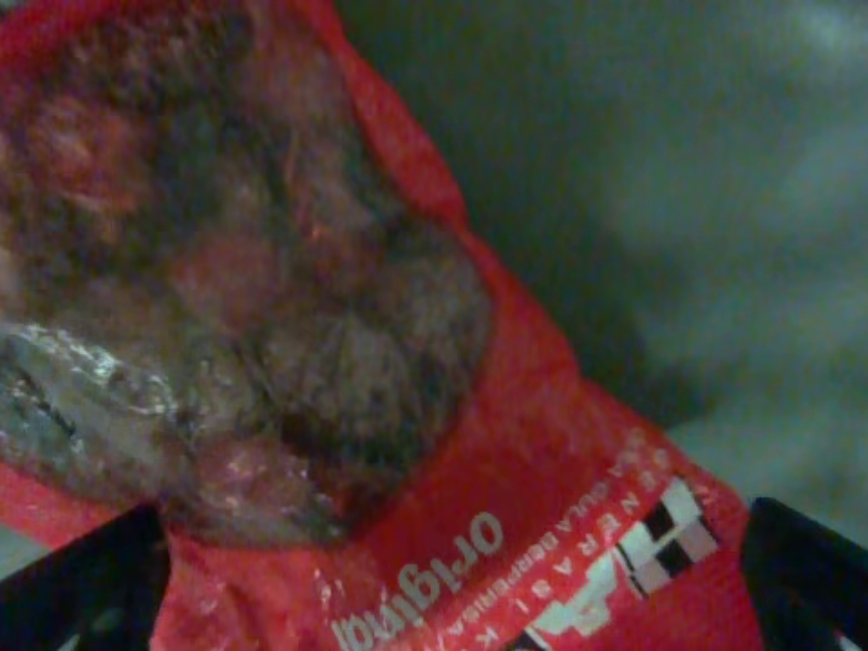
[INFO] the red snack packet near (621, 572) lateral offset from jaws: right by 2.7 cm
